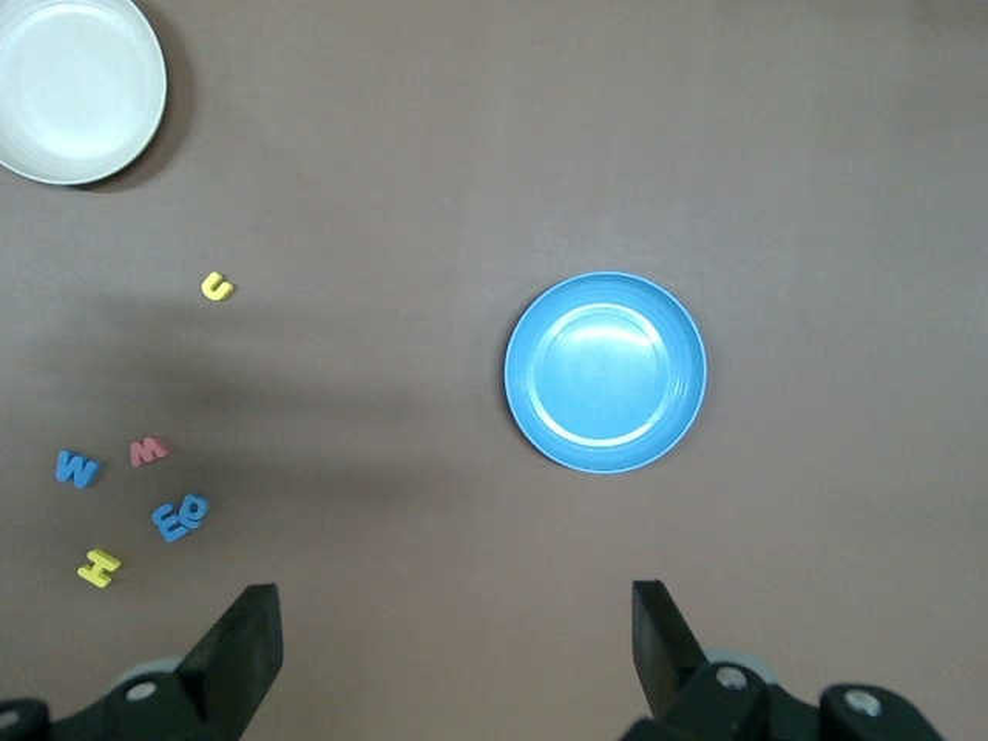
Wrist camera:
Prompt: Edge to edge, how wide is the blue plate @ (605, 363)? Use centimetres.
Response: The blue plate @ (605, 363): about 19.6 centimetres.

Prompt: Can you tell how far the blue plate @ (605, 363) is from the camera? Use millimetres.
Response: Approximately 599 millimetres.

